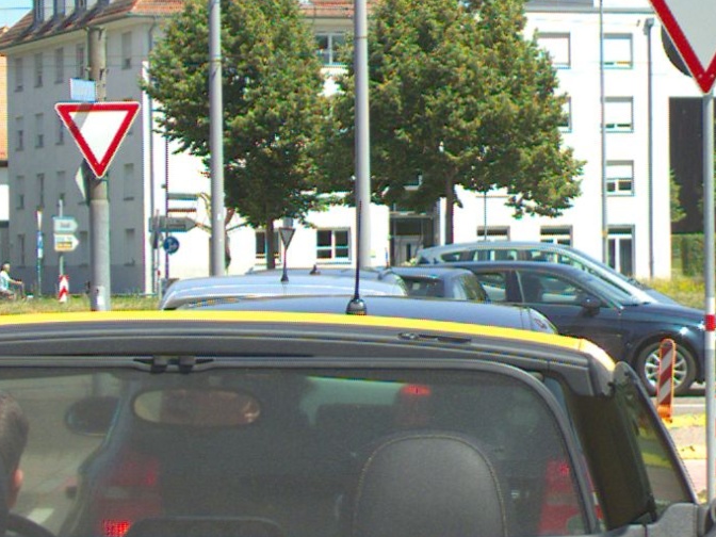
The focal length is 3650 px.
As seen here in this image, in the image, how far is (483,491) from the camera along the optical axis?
183 inches

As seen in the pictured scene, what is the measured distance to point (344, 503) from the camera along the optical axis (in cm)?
462

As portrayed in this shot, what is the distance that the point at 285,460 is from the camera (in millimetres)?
4656

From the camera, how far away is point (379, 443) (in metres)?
4.64

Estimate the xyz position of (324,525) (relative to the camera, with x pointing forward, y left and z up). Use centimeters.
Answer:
(460, 4, -32)

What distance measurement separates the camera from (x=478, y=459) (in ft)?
15.2

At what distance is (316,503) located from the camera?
15.1 feet

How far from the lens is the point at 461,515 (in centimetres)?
460

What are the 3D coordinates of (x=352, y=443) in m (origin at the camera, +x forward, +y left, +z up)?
(4.64, 0.01, -0.22)

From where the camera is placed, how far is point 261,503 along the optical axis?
461cm

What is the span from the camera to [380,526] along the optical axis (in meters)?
4.60

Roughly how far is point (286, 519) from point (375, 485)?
0.41 ft

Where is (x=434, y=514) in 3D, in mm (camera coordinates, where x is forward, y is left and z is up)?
(4614, -97, -309)
